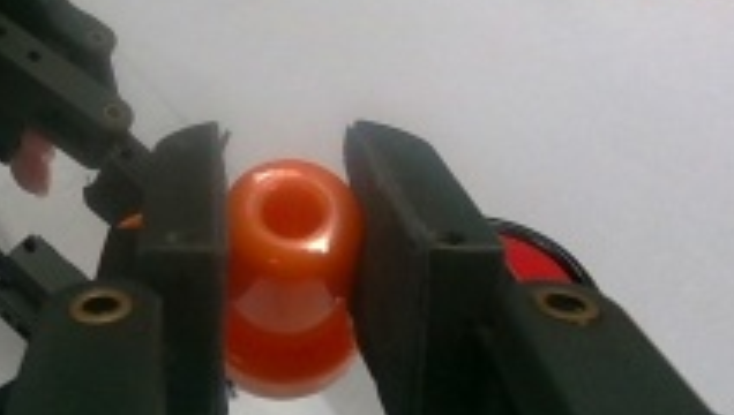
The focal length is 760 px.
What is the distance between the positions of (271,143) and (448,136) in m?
0.07

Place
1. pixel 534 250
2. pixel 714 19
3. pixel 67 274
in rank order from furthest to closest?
pixel 714 19 > pixel 534 250 > pixel 67 274

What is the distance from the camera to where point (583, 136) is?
0.33 meters

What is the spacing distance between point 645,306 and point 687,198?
0.202 ft

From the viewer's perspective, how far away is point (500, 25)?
400 mm

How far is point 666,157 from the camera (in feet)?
1.06

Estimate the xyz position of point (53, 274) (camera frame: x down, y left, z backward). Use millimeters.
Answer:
(14, 62, -143)

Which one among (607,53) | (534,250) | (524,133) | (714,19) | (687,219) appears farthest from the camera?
(714,19)

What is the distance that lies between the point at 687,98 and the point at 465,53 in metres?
0.10

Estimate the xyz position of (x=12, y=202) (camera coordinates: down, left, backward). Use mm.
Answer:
(-1, 140, -280)

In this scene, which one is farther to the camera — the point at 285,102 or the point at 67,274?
the point at 285,102

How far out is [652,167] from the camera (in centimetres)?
31.8

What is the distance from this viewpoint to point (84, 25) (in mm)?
175

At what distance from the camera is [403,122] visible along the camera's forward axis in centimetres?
33.4

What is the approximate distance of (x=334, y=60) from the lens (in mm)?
369

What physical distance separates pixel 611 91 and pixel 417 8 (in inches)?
4.35

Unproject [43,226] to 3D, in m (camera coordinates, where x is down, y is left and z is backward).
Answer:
(0.008, 0.123, -0.272)

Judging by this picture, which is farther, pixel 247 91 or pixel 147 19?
pixel 147 19

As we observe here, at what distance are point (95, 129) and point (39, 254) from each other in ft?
0.12

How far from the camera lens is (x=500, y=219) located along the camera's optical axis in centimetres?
29.1

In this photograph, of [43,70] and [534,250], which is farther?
[534,250]

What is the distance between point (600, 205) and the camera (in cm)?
30.0
